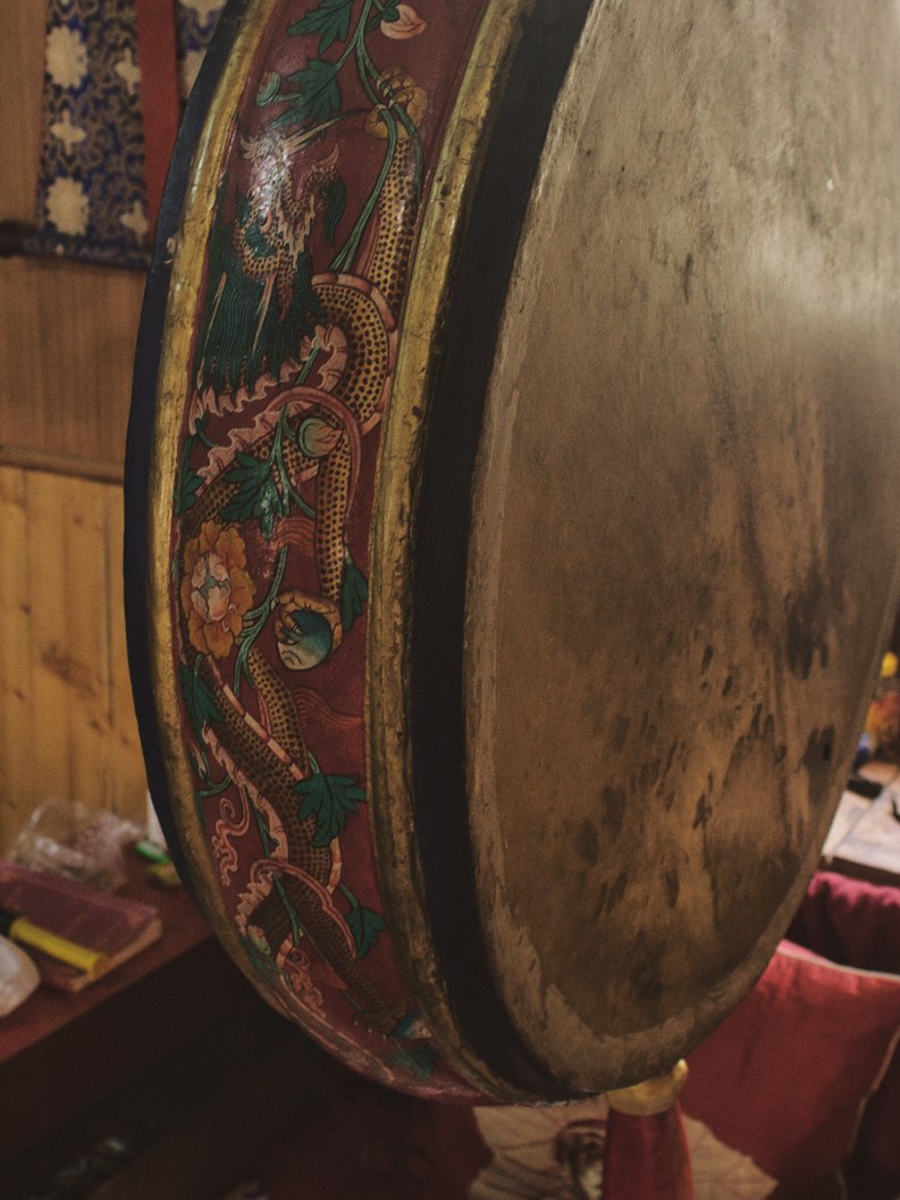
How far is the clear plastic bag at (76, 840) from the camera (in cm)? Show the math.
Edge pixels: (11, 848), (126, 881)
Actual size ~ 20.1 cm
Apparent size = sqrt((126 - 11)**2 + (881 - 848)**2) = 120 px
Focal length ~ 1550 px
Depth = focal length * actual size / apparent size = 1550 * 20.1 / 120 = 259.6 cm
